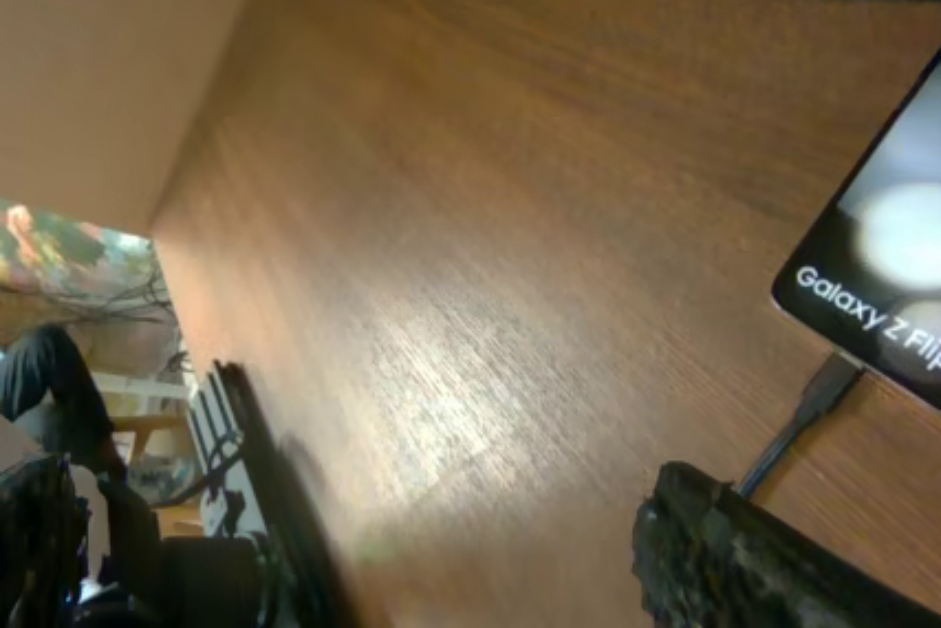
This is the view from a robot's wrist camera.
left or right of the jaws: the phone at pixel (931, 274) -> Horizontally, the phone at pixel (931, 274) is offset from the gripper to the right.
How far away from the viewer does the phone at pixel (931, 274) sit? -> The camera is separated from the phone at pixel (931, 274) by 0.222 m.
